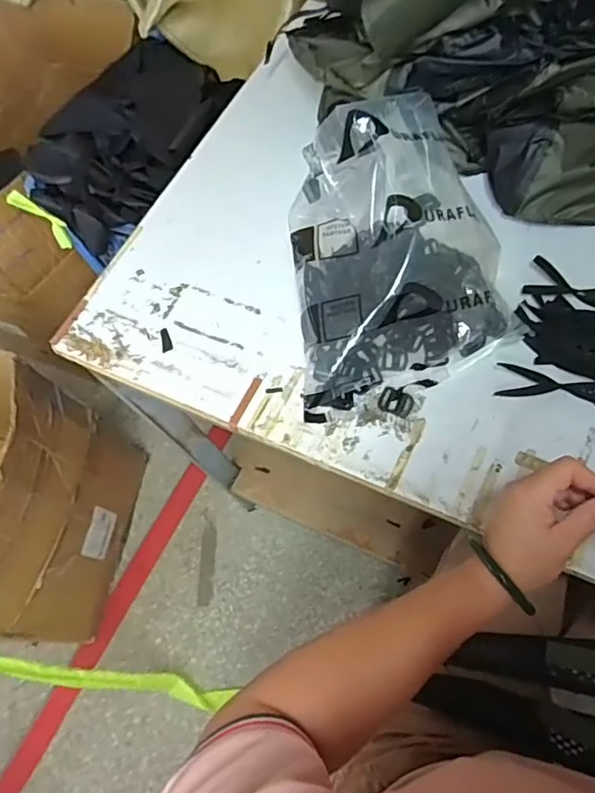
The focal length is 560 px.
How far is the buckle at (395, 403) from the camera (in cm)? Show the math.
Endpoints: (376, 402), (415, 402)
Real span ≈ 4.2 cm
Span in the image = 415 - 376 = 39 px
Depth = focal length × real span / span in the image = 560 × 4.2 / 39 = 60.3 cm
